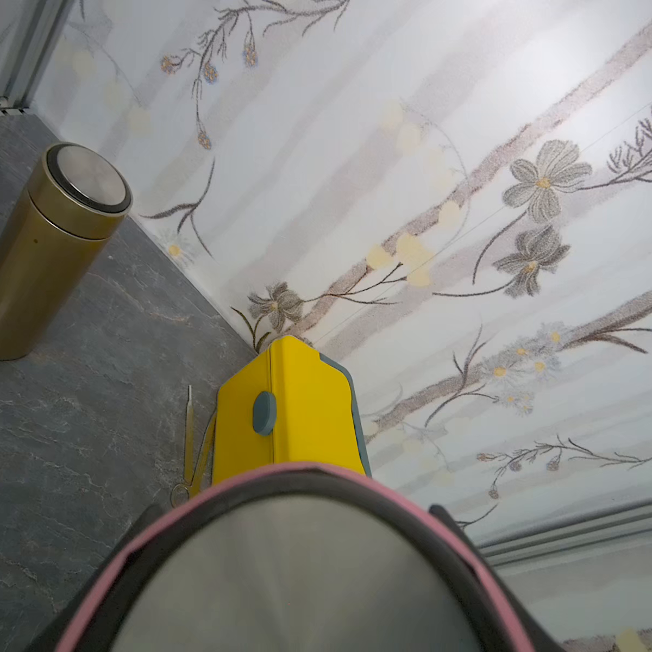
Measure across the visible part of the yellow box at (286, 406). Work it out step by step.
Actual size ~ 19.1 cm
Opposite edges: (216, 411), (357, 403)
Apparent size = sqrt((357 - 216)**2 + (411 - 403)**2) = 141 px
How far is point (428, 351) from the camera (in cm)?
62.3
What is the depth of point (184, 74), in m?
0.505
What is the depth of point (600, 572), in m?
0.648
